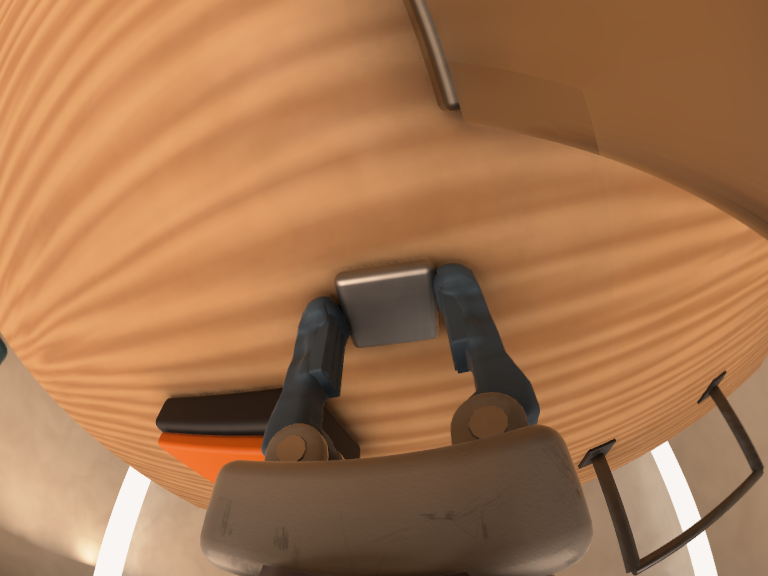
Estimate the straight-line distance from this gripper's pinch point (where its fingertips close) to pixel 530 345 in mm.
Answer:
83

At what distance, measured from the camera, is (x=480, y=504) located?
0.033 meters

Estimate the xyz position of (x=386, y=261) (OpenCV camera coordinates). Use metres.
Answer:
(0.001, -0.010, 0.115)

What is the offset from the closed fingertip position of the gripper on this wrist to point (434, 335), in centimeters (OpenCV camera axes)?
(2.0, 1.4, 0.4)

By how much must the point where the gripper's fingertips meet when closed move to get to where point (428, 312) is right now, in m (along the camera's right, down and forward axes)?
(0.016, 0.003, -0.004)

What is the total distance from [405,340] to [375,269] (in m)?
0.037

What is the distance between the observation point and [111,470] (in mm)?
1697

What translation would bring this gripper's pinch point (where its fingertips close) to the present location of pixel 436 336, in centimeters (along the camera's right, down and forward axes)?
(2.1, 1.5, 0.6)

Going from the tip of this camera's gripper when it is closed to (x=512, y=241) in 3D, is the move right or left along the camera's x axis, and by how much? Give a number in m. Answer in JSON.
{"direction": "right", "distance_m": 0.050}

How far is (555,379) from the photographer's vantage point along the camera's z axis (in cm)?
16.1

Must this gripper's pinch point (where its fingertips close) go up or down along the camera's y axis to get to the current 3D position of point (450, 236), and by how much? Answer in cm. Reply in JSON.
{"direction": "up", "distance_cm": 2.6}

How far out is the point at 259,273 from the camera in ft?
0.387

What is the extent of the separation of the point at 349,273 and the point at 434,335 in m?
0.047

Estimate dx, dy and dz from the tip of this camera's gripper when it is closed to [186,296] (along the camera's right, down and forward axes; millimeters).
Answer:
(-102, -2, 2)

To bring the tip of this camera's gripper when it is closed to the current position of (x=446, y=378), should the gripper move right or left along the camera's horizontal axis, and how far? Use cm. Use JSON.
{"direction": "right", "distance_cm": 3.3}

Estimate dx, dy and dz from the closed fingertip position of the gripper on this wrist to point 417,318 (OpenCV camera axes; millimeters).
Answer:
(12, 6, -2)

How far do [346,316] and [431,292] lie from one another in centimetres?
3.6

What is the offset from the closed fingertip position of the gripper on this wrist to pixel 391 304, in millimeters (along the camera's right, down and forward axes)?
(1, 0, -6)

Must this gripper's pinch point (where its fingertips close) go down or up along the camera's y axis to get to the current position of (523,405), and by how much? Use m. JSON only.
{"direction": "down", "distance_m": 0.021}

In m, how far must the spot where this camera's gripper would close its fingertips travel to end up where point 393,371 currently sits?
0.047
